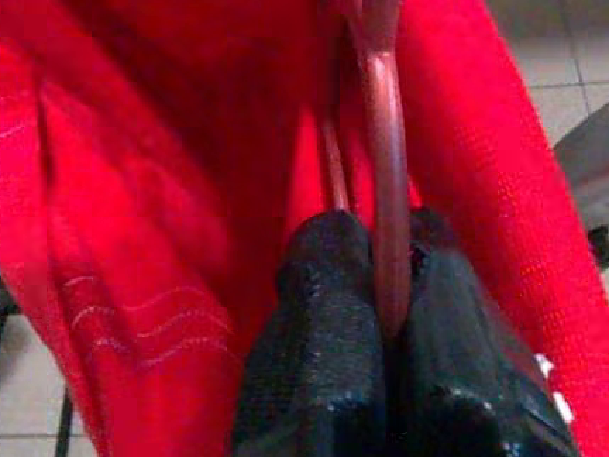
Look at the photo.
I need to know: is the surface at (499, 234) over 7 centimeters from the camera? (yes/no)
yes
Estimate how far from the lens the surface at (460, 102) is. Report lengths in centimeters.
9.4 centimeters
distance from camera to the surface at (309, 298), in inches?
2.6 inches
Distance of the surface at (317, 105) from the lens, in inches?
5.5 inches
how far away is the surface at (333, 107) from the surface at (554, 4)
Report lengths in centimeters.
98.1 centimeters
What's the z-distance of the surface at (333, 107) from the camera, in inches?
5.2 inches
